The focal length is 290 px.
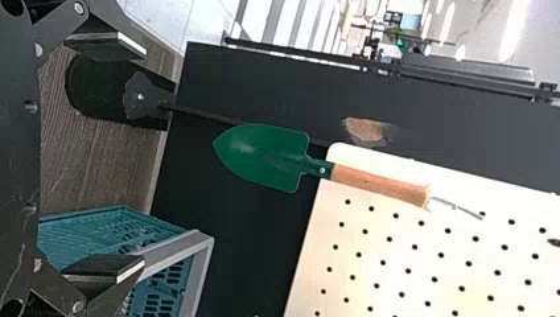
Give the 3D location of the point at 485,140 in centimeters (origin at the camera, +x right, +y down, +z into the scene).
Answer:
(25.0, -2.1, 34.5)

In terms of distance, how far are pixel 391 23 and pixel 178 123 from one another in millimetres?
3702

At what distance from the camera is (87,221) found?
37.8 centimetres

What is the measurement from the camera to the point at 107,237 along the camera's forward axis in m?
0.367

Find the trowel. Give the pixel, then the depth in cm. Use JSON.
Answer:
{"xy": [264, 156], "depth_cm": 30.6}

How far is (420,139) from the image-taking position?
36.4cm

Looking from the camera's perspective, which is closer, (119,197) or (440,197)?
(440,197)

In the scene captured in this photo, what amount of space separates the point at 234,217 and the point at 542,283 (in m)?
0.368

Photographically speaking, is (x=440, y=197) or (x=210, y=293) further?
(x=210, y=293)

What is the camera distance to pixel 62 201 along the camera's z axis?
0.363m

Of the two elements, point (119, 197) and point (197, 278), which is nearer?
point (197, 278)

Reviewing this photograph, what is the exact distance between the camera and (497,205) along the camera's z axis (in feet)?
1.043

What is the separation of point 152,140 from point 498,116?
50.5 cm

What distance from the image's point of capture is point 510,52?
3051 mm

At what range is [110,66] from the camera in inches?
14.66

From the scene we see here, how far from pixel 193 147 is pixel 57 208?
189 mm

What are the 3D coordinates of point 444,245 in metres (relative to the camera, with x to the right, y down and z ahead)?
(0.190, 0.101, 0.328)

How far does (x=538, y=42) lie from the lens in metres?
2.961
